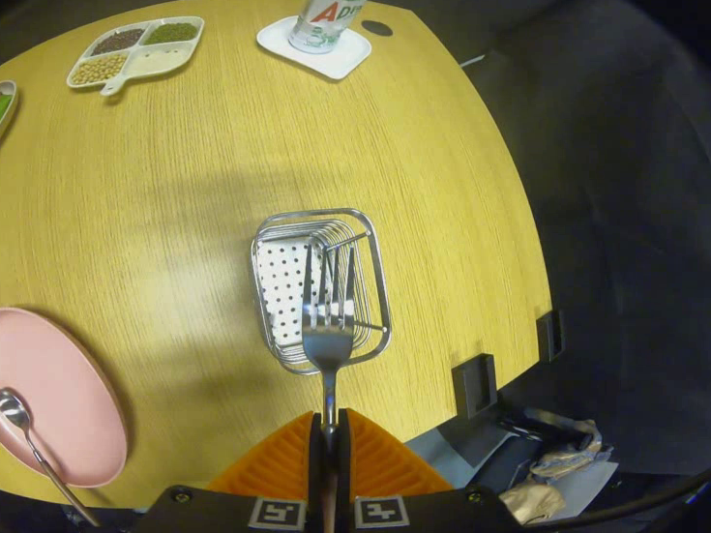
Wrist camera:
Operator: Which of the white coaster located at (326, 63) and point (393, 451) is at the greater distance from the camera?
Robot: the white coaster located at (326, 63)
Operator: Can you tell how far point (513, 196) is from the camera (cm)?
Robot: 39 cm
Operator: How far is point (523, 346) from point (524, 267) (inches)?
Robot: 5 in
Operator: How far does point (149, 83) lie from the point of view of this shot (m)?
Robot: 0.22 m
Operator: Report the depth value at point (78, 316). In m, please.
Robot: 0.19 m
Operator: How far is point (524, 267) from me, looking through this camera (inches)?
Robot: 16 in
